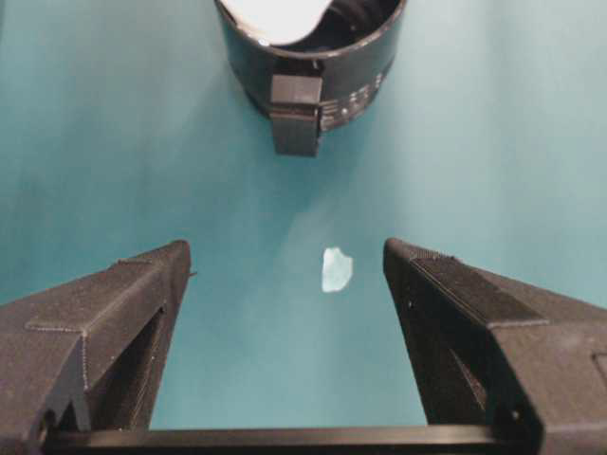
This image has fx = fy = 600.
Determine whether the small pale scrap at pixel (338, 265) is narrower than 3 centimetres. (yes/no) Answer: Yes.
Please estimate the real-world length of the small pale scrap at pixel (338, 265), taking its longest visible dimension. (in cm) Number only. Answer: 1.8
